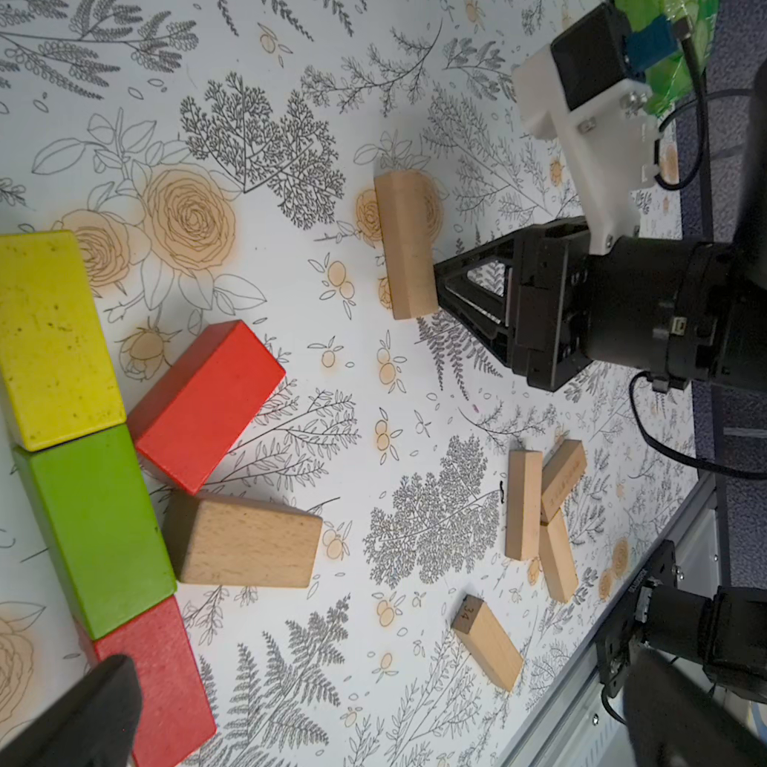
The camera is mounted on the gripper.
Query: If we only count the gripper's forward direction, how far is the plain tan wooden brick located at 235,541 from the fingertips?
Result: About 0.087 meters
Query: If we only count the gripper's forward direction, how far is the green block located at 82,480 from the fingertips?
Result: About 0.067 meters
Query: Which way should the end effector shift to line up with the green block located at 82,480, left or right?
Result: Left
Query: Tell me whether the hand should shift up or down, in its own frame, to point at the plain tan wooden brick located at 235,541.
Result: Down
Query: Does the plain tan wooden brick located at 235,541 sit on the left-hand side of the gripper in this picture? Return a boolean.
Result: True
